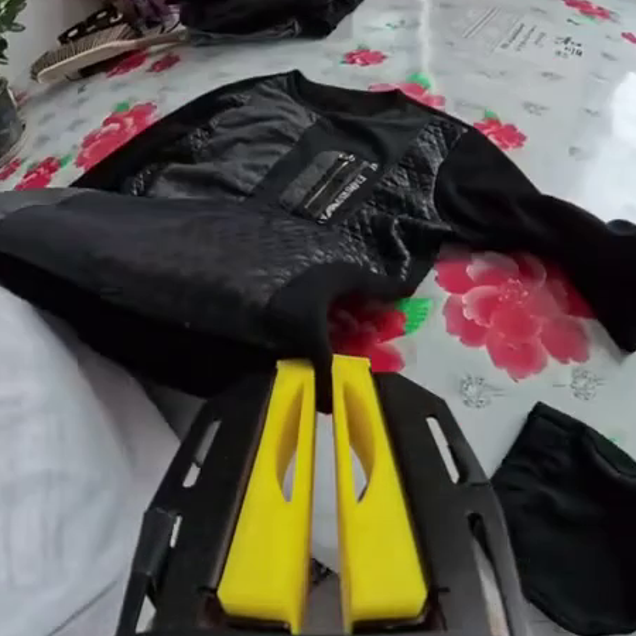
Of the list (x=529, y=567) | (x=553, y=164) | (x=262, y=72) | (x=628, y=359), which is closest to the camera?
(x=529, y=567)

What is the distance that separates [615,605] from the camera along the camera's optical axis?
253mm

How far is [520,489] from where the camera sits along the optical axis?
31.9 centimetres

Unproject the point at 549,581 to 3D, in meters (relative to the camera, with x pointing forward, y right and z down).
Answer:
(0.283, 0.220, 0.237)

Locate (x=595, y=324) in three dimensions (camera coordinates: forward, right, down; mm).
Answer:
(399, 321, -1)

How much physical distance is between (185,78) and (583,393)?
0.953m

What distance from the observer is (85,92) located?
906 mm

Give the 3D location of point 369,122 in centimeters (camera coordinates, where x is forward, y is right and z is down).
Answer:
(58.8, 8.1, -30.7)

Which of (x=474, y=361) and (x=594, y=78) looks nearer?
(x=474, y=361)

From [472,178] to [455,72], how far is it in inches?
12.55

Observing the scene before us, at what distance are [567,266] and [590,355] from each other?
110 millimetres

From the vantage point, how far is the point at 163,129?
0.663 meters

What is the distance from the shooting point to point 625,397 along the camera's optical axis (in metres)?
0.356

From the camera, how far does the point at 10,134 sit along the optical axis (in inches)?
32.01

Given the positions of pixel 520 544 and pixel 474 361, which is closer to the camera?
pixel 520 544

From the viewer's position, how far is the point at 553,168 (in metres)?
0.516

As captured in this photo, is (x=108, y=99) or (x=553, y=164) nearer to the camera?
(x=553, y=164)

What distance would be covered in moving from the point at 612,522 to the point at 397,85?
723 millimetres

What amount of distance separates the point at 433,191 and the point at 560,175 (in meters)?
0.208

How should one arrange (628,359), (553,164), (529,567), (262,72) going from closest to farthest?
(529,567)
(628,359)
(553,164)
(262,72)

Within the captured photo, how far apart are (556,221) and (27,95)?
156.7cm

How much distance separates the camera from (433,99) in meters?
0.621

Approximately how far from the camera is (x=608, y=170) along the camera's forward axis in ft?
1.655
